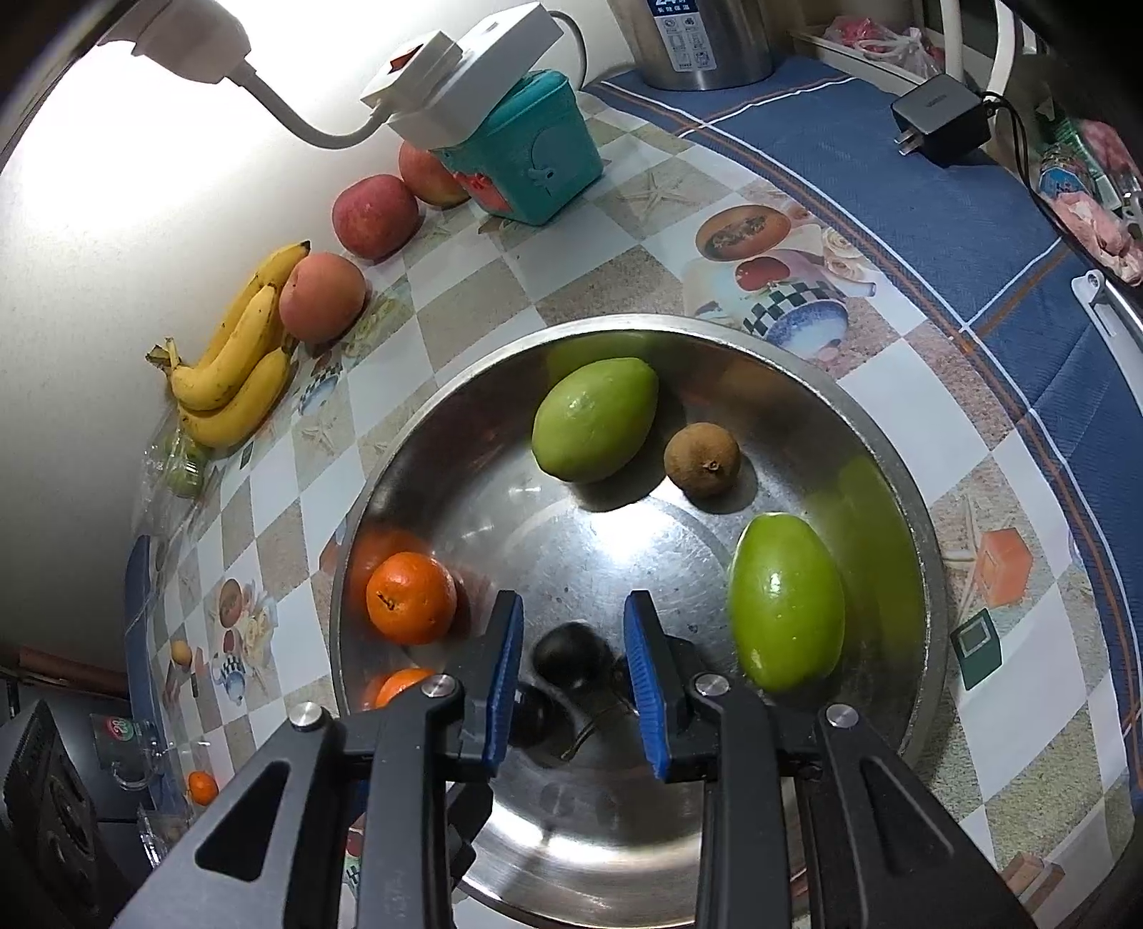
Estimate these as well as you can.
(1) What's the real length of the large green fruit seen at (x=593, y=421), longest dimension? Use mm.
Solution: Around 54mm
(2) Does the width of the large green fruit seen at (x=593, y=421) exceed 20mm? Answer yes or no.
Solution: Yes
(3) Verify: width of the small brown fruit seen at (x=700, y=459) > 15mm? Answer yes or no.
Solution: Yes
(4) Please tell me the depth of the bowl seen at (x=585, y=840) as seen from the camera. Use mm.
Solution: Around 135mm
